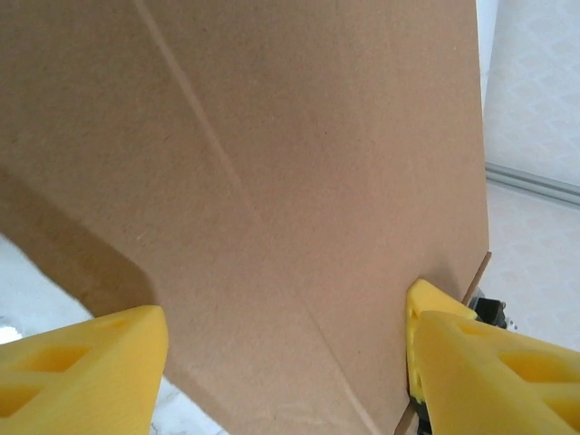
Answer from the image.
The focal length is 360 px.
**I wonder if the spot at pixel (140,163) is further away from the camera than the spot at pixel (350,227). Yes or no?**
No.

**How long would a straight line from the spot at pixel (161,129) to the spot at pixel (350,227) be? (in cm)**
It comes to 9.0 cm.

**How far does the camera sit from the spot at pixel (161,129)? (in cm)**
Its depth is about 8.9 cm.

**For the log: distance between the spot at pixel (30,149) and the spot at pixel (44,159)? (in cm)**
It's about 0.3 cm.

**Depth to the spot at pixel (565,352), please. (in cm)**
Close to 6.9 cm.

